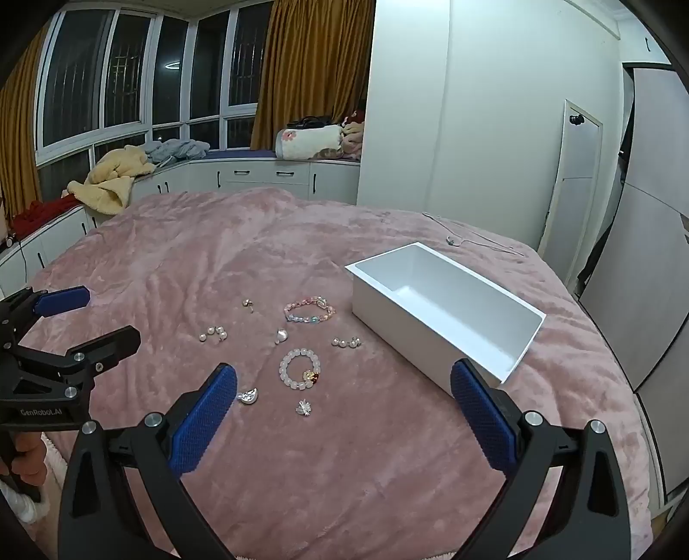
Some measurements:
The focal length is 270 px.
Estimate how far the coloured at (308, 309) lies from the spot at pixel (181, 119) in the physical scene. [centimeters] Roughly is fine. Spell it out.
=> Two hundred ninety-six centimetres
In terms of depth, which comes first from the camera: the spot at pixel (122, 353) or the white box at (443, 309)?
=> The spot at pixel (122, 353)
What distance separates the coloured at (308, 309) from the camera? [centimeters] Roughly is fine. Spell it out.
=> Forty-six centimetres
Tell me how far into the scene the spot at pixel (181, 119) sits, measured from the camera. [centimeters] Roughly is fine. Spell it out.
=> Two hundred three centimetres
Quick one: the spot at pixel (544, 302) nearer the lens than the spot at pixel (241, 422)? Write 1 for yes and 0 for no.
=> 0
What distance is the spot at pixel (401, 169) from the camera at? [centimeters] Roughly is fine. Spell it out.
=> One hundred twenty-eight centimetres
How far away from the viewer does the spot at pixel (494, 184) sit? [centimeters] Roughly is fine. Spell it out.
=> One hundred twenty-six centimetres
